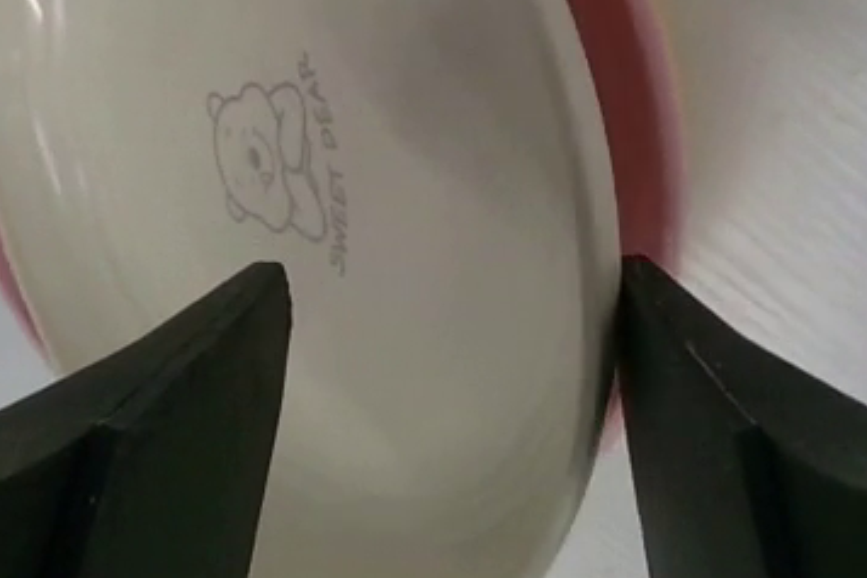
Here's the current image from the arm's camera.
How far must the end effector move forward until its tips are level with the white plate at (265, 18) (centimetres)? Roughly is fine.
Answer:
7 cm
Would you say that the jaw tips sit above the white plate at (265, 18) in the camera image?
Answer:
no
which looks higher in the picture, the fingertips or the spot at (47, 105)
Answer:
the spot at (47, 105)
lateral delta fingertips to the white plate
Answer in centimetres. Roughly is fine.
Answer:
4 cm left
